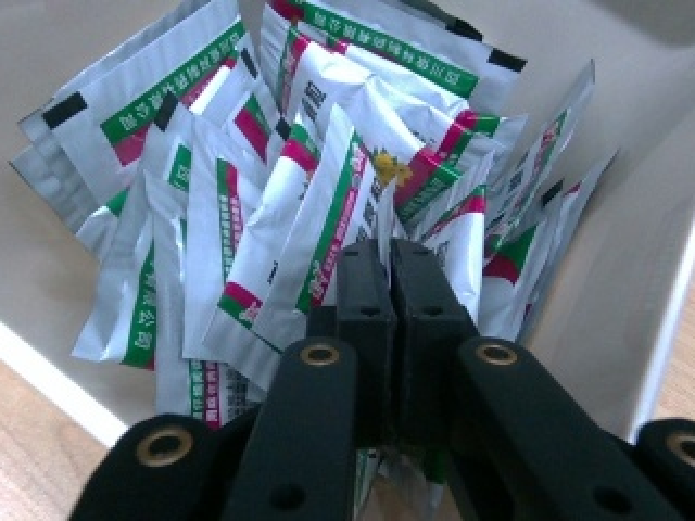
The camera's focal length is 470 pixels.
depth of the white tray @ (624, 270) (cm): 9
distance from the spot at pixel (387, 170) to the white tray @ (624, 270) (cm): 6
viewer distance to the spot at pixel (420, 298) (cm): 8
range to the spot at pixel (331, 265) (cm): 10
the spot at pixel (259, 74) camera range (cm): 15
